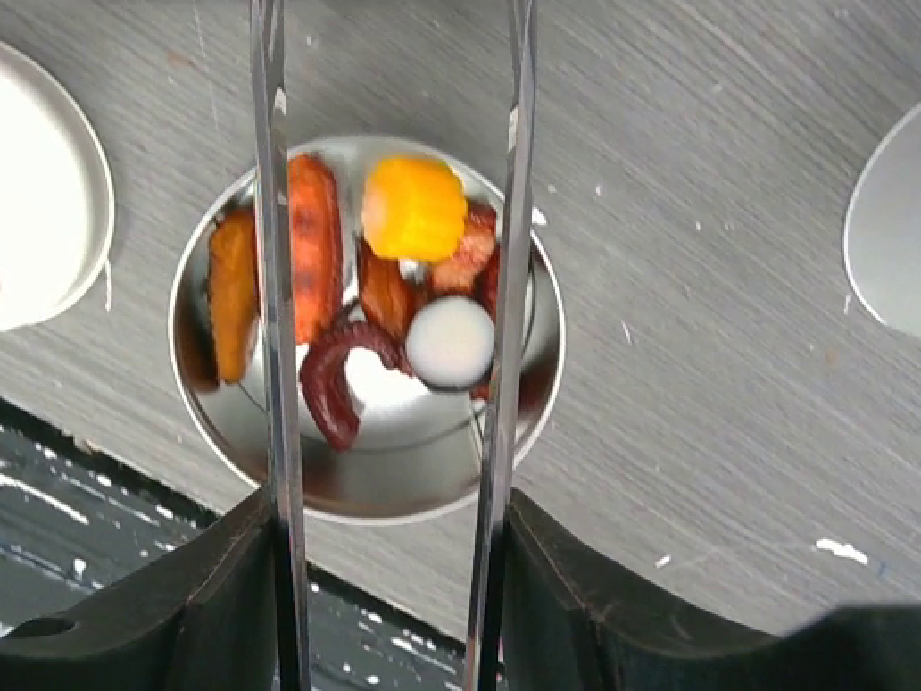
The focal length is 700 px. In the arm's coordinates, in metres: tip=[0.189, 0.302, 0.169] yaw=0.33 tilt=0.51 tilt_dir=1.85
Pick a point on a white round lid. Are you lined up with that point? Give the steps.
White round lid: at (4, 202)
Going straight down, the gripper lands at: (387, 346)
Error right in the picture ≈ -0.138 m
Error up in the picture ≈ 0.053 m
Picture right, in the arm's axes = (cos(yaw), sin(yaw)) = (cos(0.33), sin(0.33)) = (0.946, 0.324)
Picture up, in the arm's axes = (-sin(yaw), cos(yaw)) = (-0.324, 0.946)
Move = error right × picture right + error up × picture up = -0.138 × (0.946, 0.324) + 0.053 × (-0.324, 0.946) = (-0.148, 0.005) m
New position = tip + move = (0.189, 0.302) + (-0.148, 0.005) = (0.041, 0.307) m
Length of the move = √((-0.148)² + 0.005²) = 0.148 m
Lined up (within 0.02 m)? 0.148 ≥ 0.02, so no
